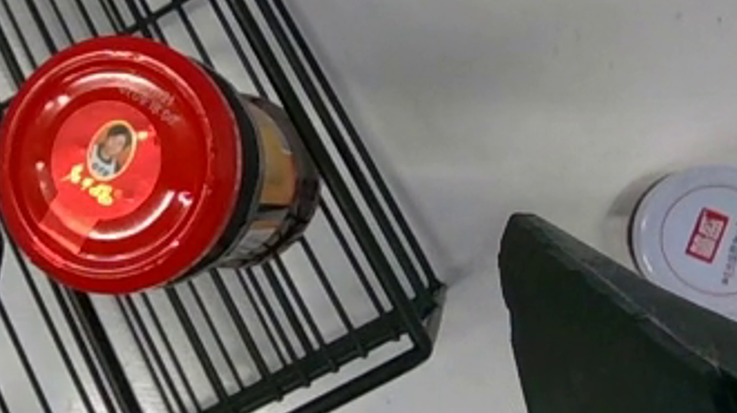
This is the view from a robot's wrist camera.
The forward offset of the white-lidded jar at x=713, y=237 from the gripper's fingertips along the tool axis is 11.3 centimetres.
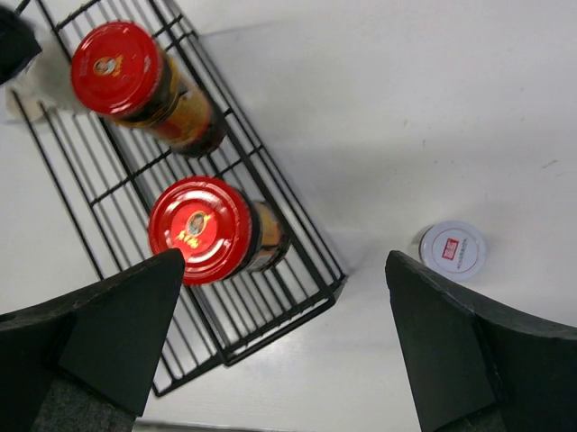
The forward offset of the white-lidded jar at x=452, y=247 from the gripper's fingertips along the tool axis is 12.1 centimetres.
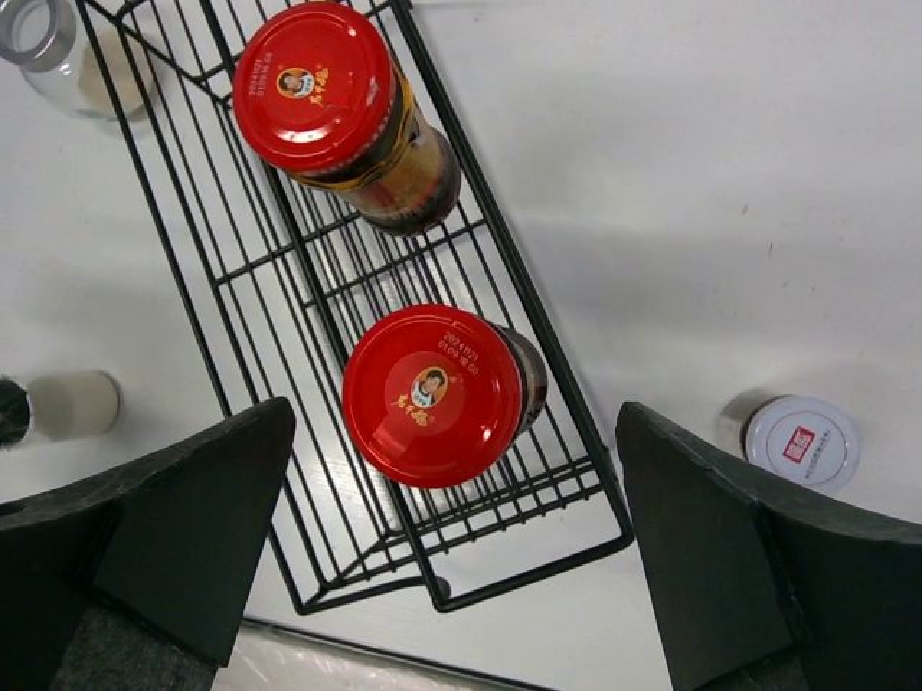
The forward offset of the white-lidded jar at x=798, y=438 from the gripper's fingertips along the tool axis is 9.4 centimetres.
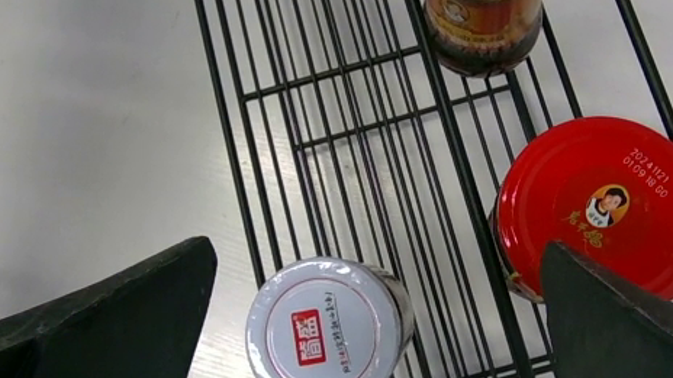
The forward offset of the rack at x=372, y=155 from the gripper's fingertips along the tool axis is 23.7 centimetres.
